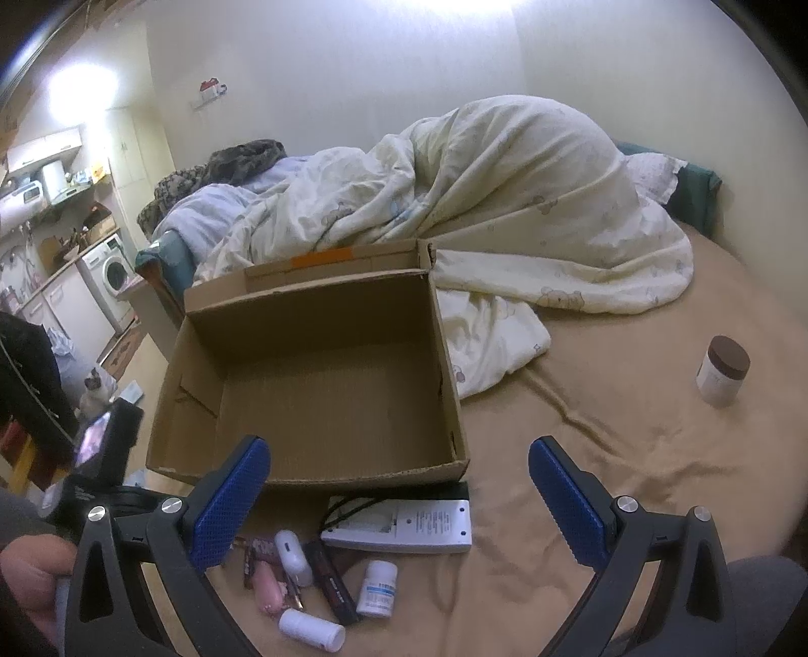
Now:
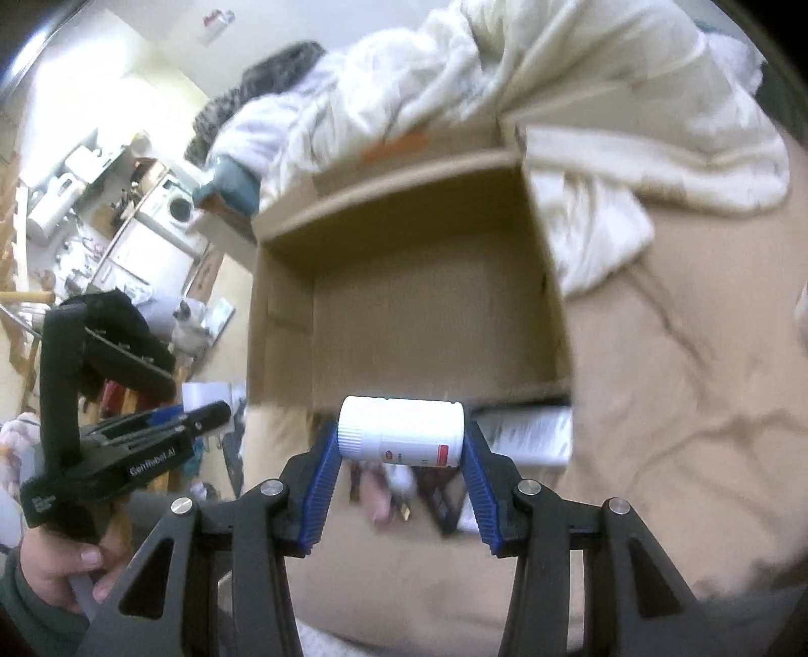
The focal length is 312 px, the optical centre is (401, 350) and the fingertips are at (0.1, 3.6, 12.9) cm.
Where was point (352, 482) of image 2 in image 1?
[247, 567]
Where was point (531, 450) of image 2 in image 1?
[430, 537]
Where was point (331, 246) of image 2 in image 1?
[249, 336]
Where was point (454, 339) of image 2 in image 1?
[353, 436]
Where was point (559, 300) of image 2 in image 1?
[454, 399]
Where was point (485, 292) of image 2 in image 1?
[386, 397]
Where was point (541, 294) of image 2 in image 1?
[438, 398]
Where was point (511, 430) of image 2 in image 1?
[407, 521]
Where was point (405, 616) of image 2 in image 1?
out of view
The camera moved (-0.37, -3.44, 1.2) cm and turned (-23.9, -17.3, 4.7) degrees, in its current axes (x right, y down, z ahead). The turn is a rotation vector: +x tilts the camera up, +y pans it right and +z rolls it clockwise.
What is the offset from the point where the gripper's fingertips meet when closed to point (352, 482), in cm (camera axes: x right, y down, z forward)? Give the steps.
Match in image 1: (247, 567)
Lens distortion: too large to triangulate
Depth by eye ≈ 30.5 cm
Right of the camera ≈ -5.2 cm
Down from the camera ≈ 13.9 cm
From the fingertips = (right, down, depth) - fingertips = (-5.2, 13.9, 30.5) - (0.1, 3.6, 12.9) = (-5.3, 10.3, 17.6) cm
Is that point where the fingertips would close? no
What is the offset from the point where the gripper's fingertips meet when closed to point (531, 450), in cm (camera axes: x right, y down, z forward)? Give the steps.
Match in image 1: (430, 537)
Lens distortion: too large to triangulate
Depth by eye ≈ 22.7 cm
Right of the camera ≈ 10.5 cm
Down from the camera ≈ 8.1 cm
From the fingertips = (right, down, depth) - fingertips = (10.5, 8.1, 22.7) - (0.1, 3.6, 12.9) = (10.4, 4.5, 9.8) cm
Is that point where the fingertips would close? no
